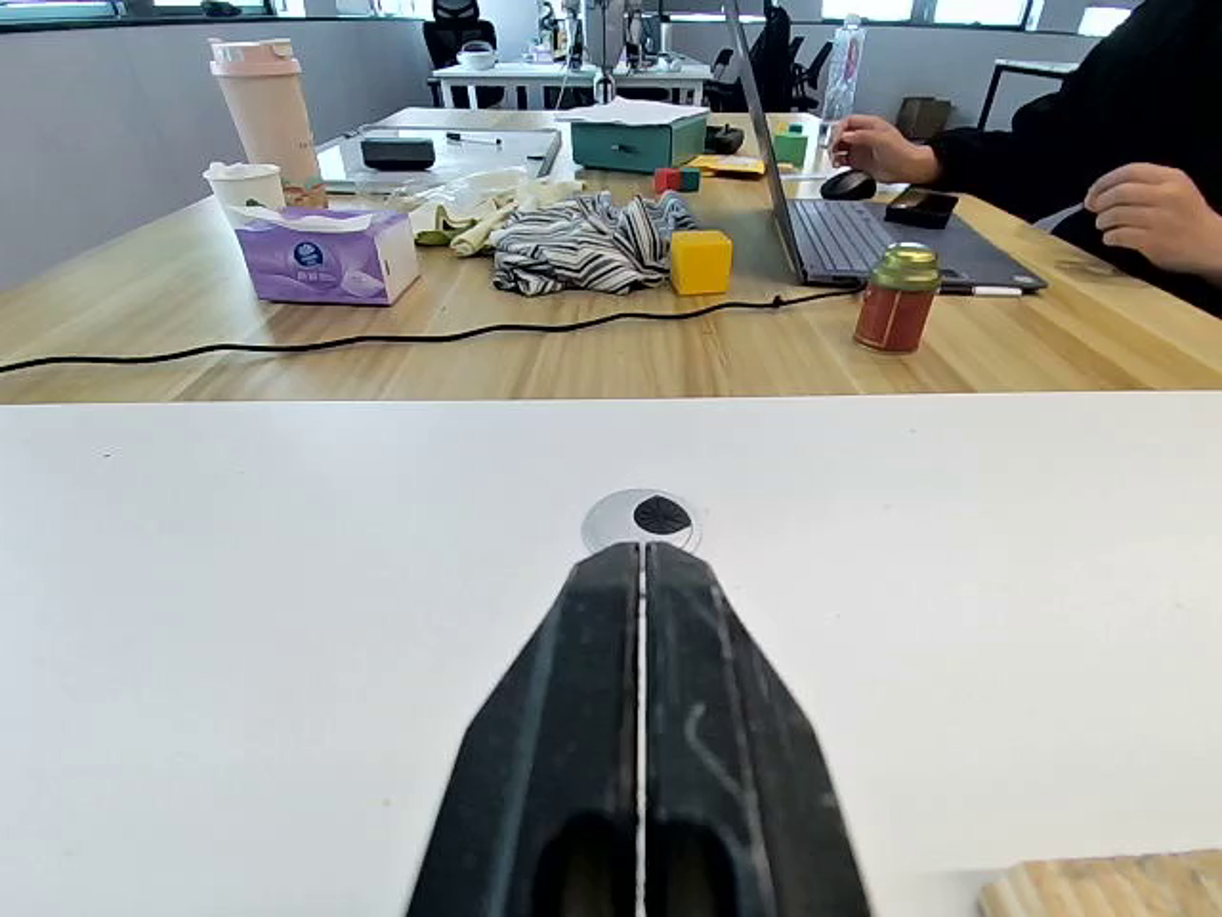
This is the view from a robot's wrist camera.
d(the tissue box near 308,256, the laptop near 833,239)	56.7 centimetres.
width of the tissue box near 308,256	7.9 centimetres.
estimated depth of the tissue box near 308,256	52.1 centimetres.
